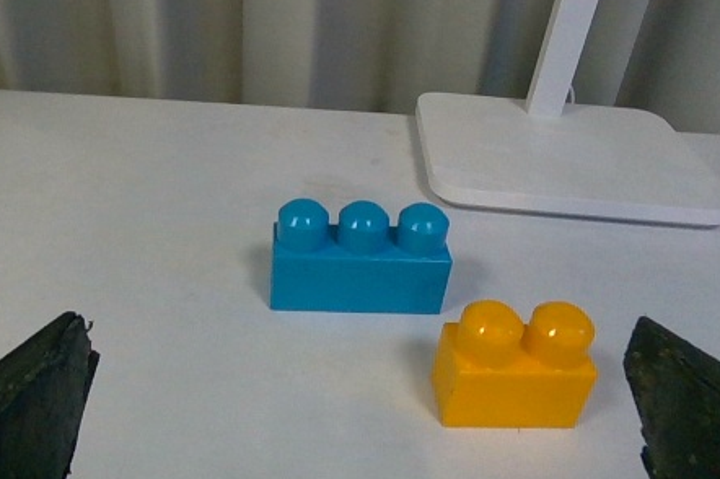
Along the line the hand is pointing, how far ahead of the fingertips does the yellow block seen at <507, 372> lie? The yellow block seen at <507, 372> is 13 centimetres ahead.
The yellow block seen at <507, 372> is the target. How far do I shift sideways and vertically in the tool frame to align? To center the yellow block seen at <507, 372> on the tool axis, the gripper moves 8 centimetres to the right and 13 centimetres down.
